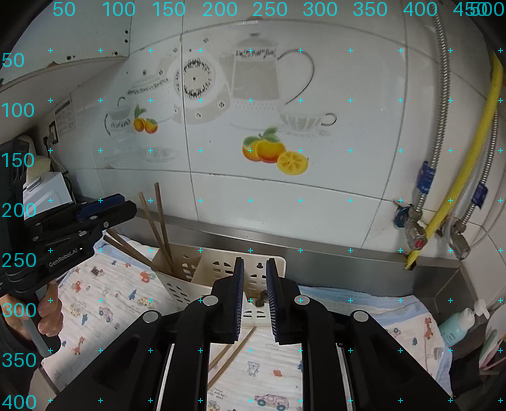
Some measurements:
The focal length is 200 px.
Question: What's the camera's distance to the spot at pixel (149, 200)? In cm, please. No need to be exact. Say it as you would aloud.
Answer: forty-one centimetres

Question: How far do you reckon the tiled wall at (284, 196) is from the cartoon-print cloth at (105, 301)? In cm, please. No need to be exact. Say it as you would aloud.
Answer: forty-six centimetres

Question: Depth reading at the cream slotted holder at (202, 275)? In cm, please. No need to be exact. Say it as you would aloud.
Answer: thirty centimetres

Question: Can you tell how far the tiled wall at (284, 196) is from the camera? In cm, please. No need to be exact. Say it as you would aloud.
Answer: thirty-one centimetres

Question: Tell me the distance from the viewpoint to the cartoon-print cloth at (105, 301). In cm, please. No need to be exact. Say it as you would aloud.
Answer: thirty-two centimetres

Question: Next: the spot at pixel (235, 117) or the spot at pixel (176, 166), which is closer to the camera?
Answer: the spot at pixel (235, 117)

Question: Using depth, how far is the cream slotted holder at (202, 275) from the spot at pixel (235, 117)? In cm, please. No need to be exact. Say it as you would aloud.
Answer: twenty-five centimetres

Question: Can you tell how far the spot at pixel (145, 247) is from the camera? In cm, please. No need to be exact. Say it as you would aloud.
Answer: forty-three centimetres

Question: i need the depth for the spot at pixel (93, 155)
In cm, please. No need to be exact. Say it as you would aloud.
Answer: thirty-eight centimetres

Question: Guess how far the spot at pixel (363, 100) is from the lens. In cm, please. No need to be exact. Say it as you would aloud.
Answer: nineteen centimetres

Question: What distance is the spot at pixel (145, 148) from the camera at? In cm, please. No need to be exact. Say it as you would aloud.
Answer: thirty-three centimetres

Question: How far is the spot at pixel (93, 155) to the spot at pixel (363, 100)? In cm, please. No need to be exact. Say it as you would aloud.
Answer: sixty-one centimetres

